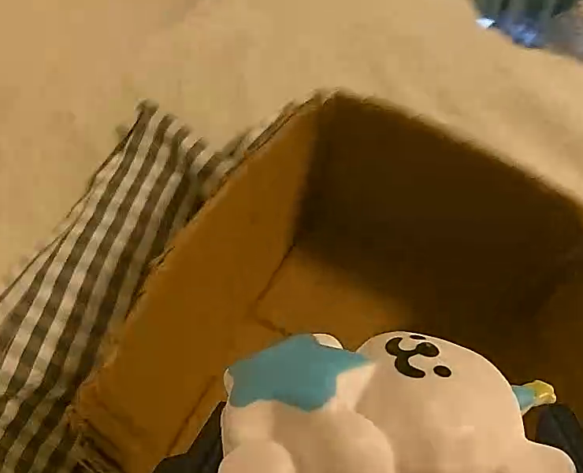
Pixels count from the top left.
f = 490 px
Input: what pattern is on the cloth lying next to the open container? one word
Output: checkered
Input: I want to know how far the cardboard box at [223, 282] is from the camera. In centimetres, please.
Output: 28.7cm
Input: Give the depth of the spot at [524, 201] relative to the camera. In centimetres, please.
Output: 27.5cm
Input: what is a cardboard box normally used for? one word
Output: storage
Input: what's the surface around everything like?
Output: it's a plain, pale beige surface that looks soft, like fabric.
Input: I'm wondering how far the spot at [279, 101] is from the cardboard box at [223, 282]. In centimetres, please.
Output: 24.1cm
